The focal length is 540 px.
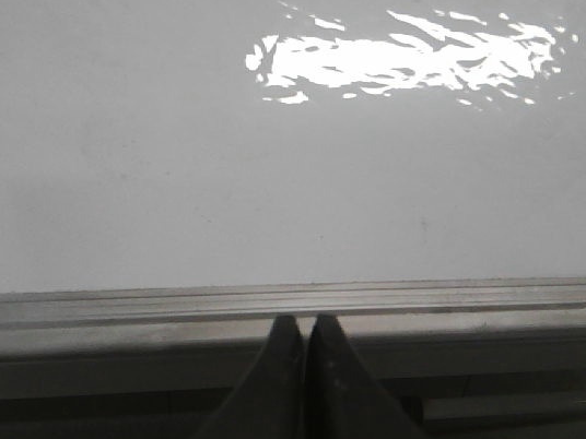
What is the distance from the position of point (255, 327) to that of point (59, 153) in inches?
3.37

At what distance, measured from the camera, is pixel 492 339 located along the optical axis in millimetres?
177

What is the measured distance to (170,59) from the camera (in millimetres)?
186

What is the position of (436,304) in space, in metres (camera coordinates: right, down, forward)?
(0.048, 0.028, 0.179)

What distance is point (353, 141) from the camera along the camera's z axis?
18.8 cm

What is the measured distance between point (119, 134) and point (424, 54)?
0.368 ft

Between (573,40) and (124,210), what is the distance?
0.578ft

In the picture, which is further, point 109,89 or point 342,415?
point 109,89

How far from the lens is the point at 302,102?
0.189 m

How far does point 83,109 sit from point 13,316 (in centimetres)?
6.9

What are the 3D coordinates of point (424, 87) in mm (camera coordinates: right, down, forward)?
(48, -48, 194)

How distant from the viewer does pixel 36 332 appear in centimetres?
16.5

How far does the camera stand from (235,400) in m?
0.081

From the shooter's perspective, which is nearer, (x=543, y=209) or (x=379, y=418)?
(x=379, y=418)

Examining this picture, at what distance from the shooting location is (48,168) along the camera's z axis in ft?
0.585

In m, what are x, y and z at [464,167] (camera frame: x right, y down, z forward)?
(0.061, -0.019, 0.190)

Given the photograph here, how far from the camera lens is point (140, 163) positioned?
18.1 centimetres

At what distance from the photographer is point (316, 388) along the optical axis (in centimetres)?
9.9

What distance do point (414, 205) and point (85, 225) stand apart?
0.110 metres

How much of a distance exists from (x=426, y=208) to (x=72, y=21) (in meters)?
0.137

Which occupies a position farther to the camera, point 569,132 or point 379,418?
point 569,132
